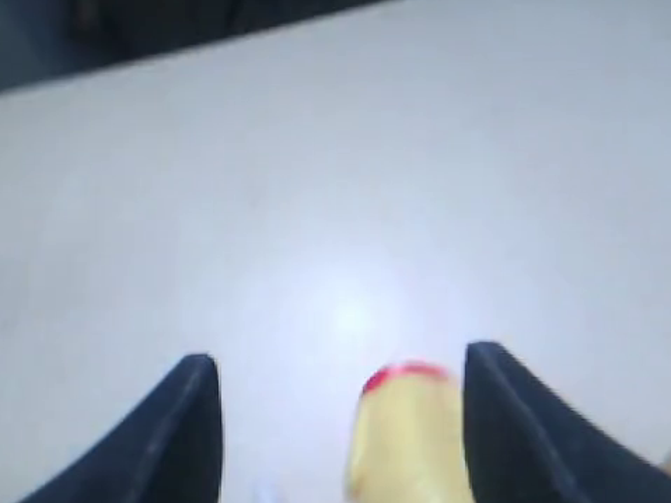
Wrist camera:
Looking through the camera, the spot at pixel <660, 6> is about 0.625 m away.
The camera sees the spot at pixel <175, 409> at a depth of 0.097 m.
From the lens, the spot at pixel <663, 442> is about 0.345 m away.
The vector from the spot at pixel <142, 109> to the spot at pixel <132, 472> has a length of 0.666 m.
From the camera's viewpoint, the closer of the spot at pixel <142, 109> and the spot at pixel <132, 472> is the spot at pixel <132, 472>.
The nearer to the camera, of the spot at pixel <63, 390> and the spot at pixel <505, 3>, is the spot at pixel <63, 390>.
